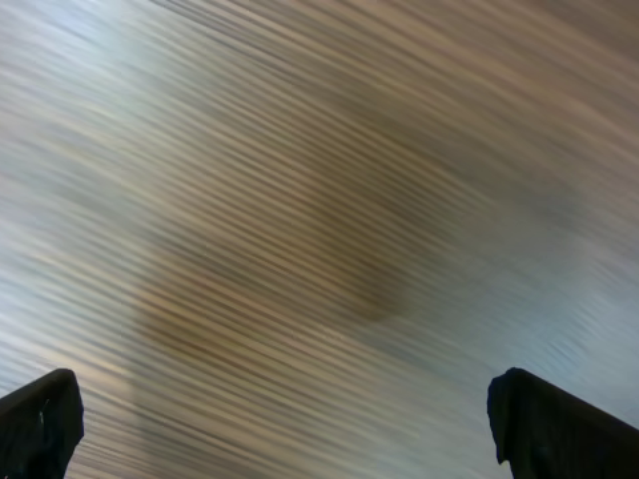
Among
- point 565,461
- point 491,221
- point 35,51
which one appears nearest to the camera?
point 565,461

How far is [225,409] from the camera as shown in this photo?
0.123 metres

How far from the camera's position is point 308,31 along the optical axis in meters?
0.104

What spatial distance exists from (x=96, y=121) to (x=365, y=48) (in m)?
0.068

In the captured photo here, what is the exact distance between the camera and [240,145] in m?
0.108

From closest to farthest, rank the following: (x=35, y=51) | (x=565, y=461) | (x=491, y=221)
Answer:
(x=565, y=461) → (x=35, y=51) → (x=491, y=221)

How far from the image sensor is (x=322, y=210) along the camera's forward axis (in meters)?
0.113

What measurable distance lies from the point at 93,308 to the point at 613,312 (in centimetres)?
14.6

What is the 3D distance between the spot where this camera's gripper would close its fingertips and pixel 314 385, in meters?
0.030

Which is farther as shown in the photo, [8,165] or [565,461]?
[8,165]

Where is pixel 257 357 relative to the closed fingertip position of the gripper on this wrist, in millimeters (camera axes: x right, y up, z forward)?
(-11, 1, 25)

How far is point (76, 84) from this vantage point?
0.101 m

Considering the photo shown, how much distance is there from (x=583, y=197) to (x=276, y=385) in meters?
0.099

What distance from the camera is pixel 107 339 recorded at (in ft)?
0.377

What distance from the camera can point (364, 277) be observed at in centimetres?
11.8

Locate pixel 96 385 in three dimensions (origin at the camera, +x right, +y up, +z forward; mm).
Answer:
(-63, -41, 117)

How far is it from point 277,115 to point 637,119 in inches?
3.71

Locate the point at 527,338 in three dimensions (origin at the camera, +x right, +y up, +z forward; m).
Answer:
(0.060, -0.029, 0.127)

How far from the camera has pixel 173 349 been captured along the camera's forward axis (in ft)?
0.385

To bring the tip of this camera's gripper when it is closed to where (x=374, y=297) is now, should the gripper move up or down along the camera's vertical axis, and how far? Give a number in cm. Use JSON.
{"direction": "up", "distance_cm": 1.8}

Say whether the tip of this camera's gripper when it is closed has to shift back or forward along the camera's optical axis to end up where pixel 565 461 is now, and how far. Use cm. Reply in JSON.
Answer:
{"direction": "back", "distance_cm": 1.8}

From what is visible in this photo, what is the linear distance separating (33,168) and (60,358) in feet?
0.171

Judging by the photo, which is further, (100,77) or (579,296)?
(579,296)

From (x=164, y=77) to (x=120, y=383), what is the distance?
8.4 centimetres

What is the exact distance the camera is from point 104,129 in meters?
0.104

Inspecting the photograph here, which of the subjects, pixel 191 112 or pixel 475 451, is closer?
pixel 191 112

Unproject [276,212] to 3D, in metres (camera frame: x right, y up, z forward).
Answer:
(-0.011, 0.007, 0.112)
